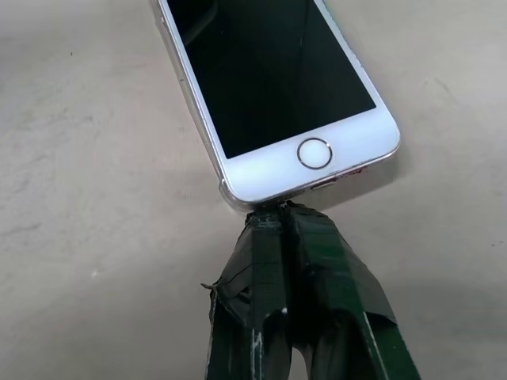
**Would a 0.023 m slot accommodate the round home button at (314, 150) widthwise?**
Yep

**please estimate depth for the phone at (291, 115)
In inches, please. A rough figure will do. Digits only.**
4

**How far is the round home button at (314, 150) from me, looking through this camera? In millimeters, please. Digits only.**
97

